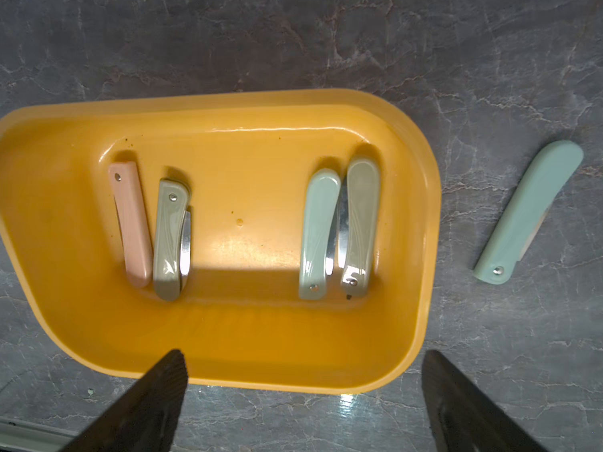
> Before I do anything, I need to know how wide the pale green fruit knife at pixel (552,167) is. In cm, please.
2.4 cm
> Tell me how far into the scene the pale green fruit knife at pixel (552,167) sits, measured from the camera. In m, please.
0.168 m
